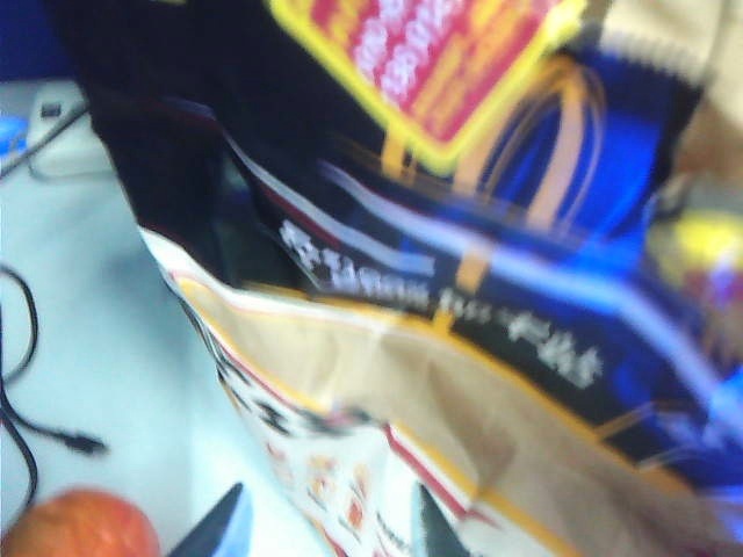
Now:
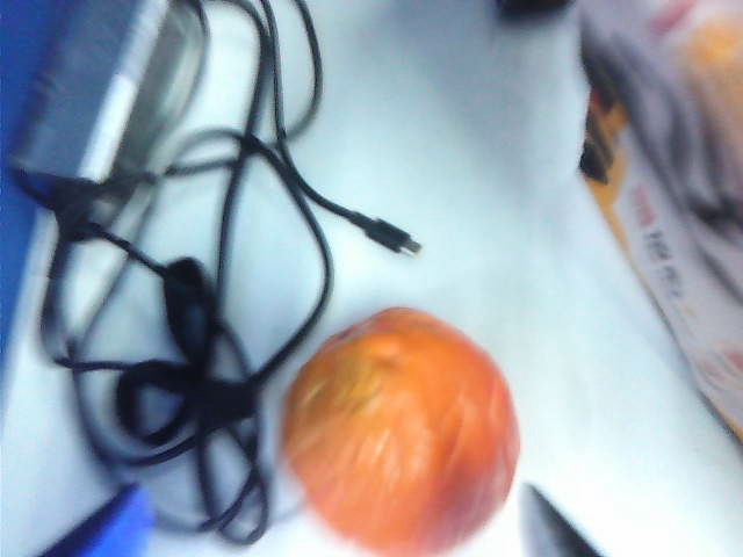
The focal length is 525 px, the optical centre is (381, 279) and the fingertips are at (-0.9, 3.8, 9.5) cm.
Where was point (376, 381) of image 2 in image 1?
[38, 529]
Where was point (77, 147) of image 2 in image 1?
out of view
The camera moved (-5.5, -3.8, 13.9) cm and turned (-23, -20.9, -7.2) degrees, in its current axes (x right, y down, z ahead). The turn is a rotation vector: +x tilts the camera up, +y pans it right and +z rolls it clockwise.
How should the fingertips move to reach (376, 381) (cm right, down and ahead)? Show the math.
In image 1: (38, 529)
Lens distortion: small
With the camera's turn undone = (38, 529) rotated by (23, 20.9, 7.2) degrees = (273, 259)
Parallax in y = 259 - 381 = -122 px
Pixels from centre = 259 - 279 = -20 px
Depth = (focal length * move down - pixels from centre * move ahead) / parallax = (525 * (-3.8) - (-20) * 13.9) / (-122) = (-1995 - (-278)) / (-122) = -1717 / (-122) = 14.1 cm
Right of the camera = (x - centre x) * depth / focal length = (376 - 381) * 14.1 / 525 = -0.1 cm
Down from the camera = (y - centre y) * depth / focal length = (381 - 279) * 14.1 / 525 = 2.7 cm
From the fingertips = (right, down, depth) - fingertips = (-0.1, 2.7, 14.1) - (-0.9, 3.8, 9.5) = (0.8, -1.1, 4.6) cm
Between the fingers? no
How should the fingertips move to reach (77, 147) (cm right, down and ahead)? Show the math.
In image 1: out of view, so can't triangulate
Depth by eye ~ 24.3 cm
Right of the camera ~ -13.9 cm
Down from the camera ~ -6.1 cm
From the fingertips = (right, down, depth) - fingertips = (-13.9, -6.1, 24.3) - (-0.9, 3.8, 9.5) = (-13.0, -9.9, 14.8) cm
Between the fingers? no
